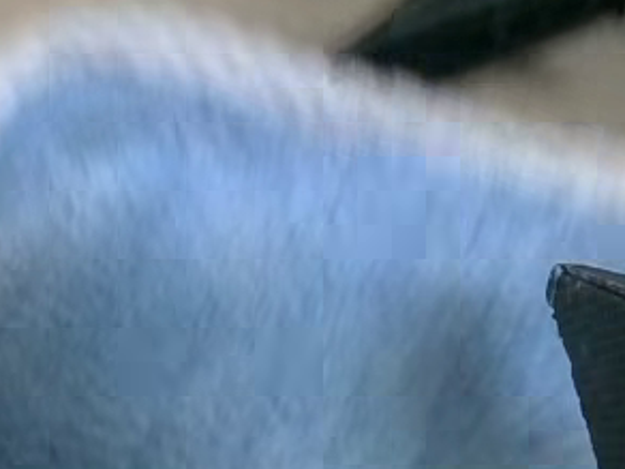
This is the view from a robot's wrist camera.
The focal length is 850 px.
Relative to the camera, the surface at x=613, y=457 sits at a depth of 9.5 cm.
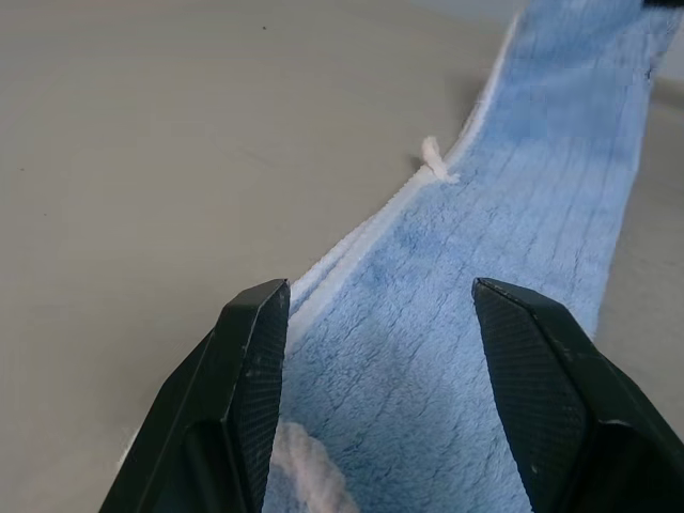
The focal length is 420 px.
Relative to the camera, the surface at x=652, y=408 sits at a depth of 6.1 cm.
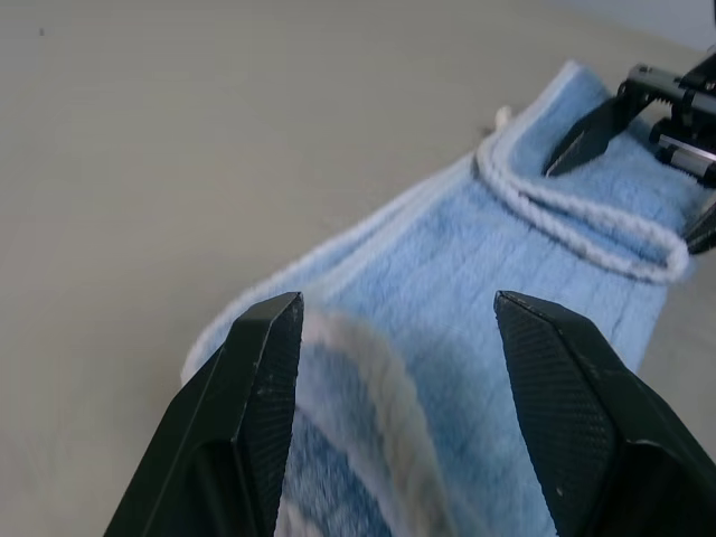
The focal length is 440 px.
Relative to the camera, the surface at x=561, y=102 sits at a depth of 24.5 cm.
